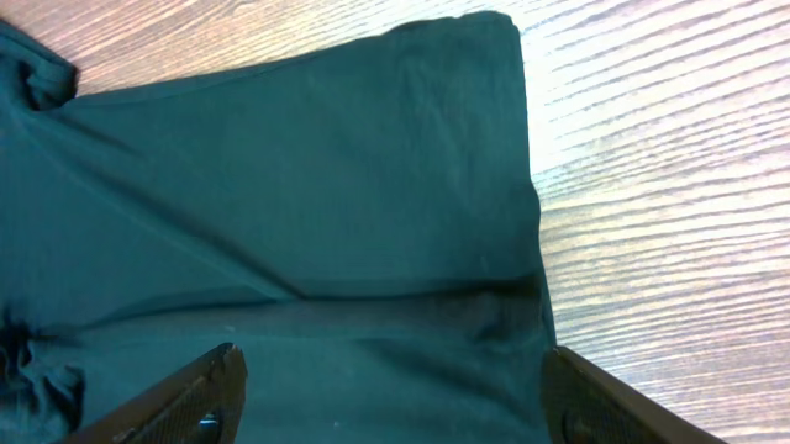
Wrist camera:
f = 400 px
- Fingertips to the cloth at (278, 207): how far? Give it in centimeters. A rough figure will do. Number only.
= 23
